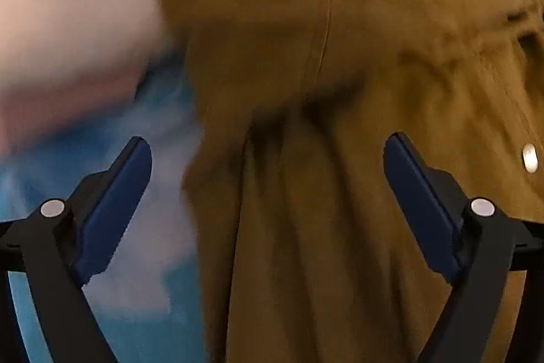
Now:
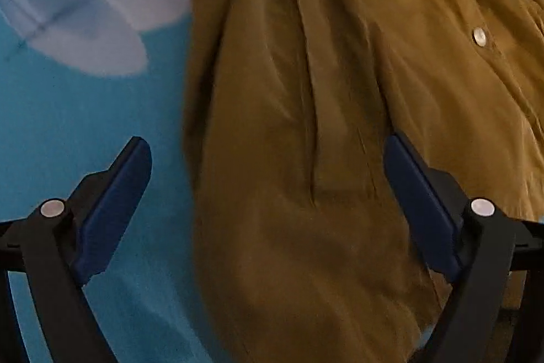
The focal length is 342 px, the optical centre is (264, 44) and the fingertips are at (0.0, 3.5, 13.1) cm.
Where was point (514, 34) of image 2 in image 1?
out of view
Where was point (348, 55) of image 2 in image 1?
[361, 280]
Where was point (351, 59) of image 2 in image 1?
[364, 285]
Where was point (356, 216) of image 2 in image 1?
out of view
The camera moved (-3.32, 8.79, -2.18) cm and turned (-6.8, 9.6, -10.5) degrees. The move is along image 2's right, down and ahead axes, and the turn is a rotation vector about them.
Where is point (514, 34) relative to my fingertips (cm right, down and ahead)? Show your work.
Same point in image 1: out of view, so can't triangulate
Depth ≈ 24.9 cm
Right of the camera ≈ 22.6 cm
Down from the camera ≈ -0.9 cm
From the fingertips = (right, down, depth) − fingertips = (22.6, -0.9, 24.9) − (0.0, 3.5, 13.1) = (22.6, -4.4, 11.8) cm
Between the fingers? no
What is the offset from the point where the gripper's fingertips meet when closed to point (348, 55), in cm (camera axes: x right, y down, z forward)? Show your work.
Same point in image 1: (361, 280)
Lens distortion: too large to triangulate
Depth ≈ 16.3 cm
Right of the camera = (x − centre x) × depth ÷ focal length = (348 − 264) × 16.3 ÷ 342 = 4.0 cm
Down from the camera = (y − centre y) × depth ÷ focal length = (55 − 44) × 16.3 ÷ 342 = 0.5 cm
From the fingertips = (right, down, depth) − fingertips = (4.0, 0.5, 16.3) − (0.0, 3.5, 13.1) = (4.0, -3.0, 3.2) cm
Between the fingers? no
